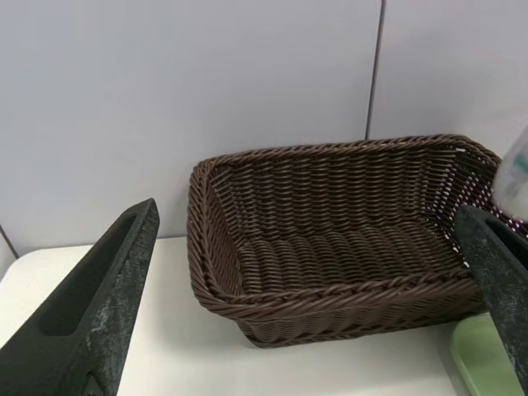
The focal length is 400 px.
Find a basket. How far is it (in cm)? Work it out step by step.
Location: (313, 247)
Edge pixels: (373, 140), (396, 330)
Size in pixels = √((396 - 373)² + (330 - 140)²) = 191 px
Real size ≈ 19.0 cm
Depth = focal length × real size / size in pixels = 400 × 19.0 / 191 = 39.8 cm
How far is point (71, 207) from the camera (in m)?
0.44
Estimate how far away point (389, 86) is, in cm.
38.6
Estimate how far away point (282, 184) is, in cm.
42.0
